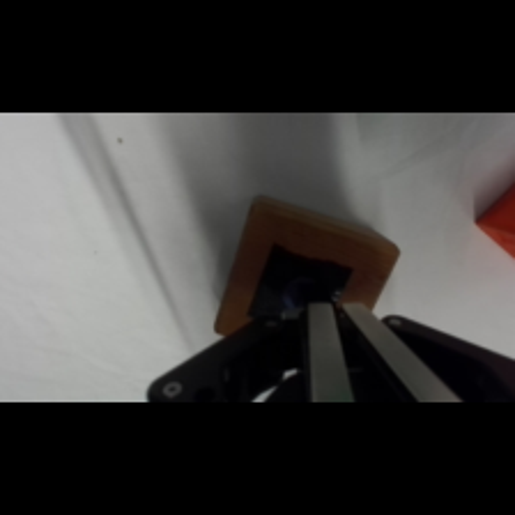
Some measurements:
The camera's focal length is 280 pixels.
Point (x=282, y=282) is 1.5 in above the work surface.
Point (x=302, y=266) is 1.5 in above the work surface.
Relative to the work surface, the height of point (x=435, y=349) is 4.2 in.
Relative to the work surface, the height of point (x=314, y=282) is 1.5 in.
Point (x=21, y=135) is 0.0 in above the work surface.
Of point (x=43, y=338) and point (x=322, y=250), point (x=322, y=250) is higher.
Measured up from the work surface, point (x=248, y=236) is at 1.5 in.
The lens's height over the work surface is 7.5 in.
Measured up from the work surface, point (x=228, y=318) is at 1.5 in.
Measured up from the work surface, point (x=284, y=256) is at 1.5 in.
